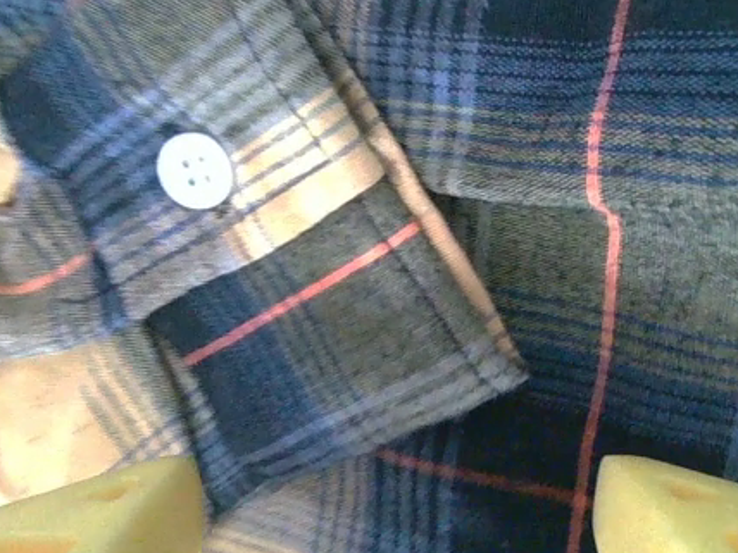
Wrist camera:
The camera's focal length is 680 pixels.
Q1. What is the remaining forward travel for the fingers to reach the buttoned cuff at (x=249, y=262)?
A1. Approx. 3.0 centimetres

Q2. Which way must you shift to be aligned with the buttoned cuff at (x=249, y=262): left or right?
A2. Left

